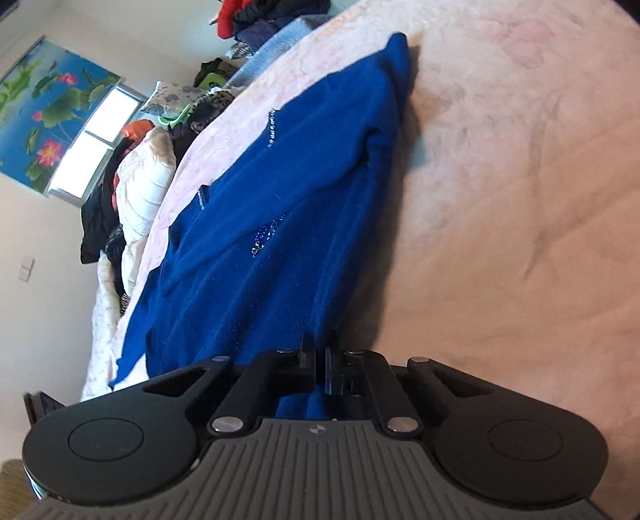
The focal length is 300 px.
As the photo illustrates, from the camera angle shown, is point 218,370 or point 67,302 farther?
point 67,302

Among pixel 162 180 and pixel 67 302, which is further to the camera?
pixel 67 302

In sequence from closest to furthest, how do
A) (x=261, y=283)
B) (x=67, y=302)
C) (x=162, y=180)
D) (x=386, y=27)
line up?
(x=261, y=283), (x=386, y=27), (x=162, y=180), (x=67, y=302)

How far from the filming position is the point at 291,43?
0.635m

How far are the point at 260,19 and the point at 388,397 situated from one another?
5.667ft

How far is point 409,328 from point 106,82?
2.956 meters

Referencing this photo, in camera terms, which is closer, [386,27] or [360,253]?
[360,253]

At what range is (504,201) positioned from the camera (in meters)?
0.117

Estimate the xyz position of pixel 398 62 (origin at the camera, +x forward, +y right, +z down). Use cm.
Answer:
(19.7, 6.7, -17.0)

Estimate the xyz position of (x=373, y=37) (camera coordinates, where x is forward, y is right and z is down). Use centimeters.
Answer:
(26.8, 6.7, -27.0)

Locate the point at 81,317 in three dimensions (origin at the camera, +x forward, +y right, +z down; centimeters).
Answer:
(161.2, -167.0, 35.3)

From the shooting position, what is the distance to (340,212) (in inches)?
7.02

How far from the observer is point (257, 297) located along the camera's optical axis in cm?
19.2

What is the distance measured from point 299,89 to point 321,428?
1.294ft

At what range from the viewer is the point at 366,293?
156mm

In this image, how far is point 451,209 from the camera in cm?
13.8

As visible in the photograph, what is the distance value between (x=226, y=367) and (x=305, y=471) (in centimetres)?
4.8

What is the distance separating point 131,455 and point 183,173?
2.280 feet

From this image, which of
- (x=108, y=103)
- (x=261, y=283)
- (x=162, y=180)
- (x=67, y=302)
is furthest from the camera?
(x=108, y=103)

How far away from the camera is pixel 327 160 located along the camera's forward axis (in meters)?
0.197

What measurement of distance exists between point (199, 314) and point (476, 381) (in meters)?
0.226

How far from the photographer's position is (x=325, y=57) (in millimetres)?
336

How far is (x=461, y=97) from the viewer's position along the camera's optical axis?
15.3 cm
